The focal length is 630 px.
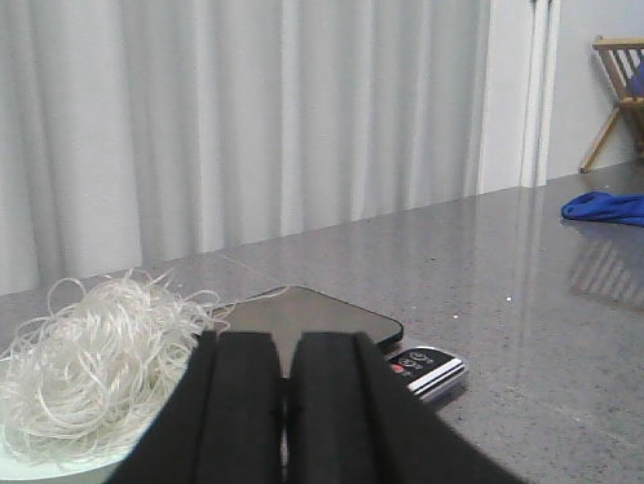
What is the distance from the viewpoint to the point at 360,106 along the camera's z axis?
974mm

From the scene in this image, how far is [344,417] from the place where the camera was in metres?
0.09

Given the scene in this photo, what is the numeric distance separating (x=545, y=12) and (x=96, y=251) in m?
0.91

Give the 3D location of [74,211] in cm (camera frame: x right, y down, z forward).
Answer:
(-29.7, -3.6, 74.7)

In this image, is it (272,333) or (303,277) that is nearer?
(272,333)

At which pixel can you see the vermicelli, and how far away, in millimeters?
(87,361), 404 millimeters

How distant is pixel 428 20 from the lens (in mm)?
1023

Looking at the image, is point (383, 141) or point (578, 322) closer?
point (578, 322)

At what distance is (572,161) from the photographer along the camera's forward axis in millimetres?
1383

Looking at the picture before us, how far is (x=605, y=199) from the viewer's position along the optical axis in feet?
3.38

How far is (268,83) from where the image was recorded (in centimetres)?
86.8

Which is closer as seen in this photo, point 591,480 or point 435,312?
point 591,480

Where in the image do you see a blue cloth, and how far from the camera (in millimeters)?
[636, 210], 993 millimeters

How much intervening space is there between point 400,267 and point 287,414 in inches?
27.32

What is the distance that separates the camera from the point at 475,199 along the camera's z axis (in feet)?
3.81

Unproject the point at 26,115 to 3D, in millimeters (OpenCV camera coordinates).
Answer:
(-330, -141, 693)

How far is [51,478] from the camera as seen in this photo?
1.160ft

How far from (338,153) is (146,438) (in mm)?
920

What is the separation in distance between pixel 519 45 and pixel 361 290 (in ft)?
2.35
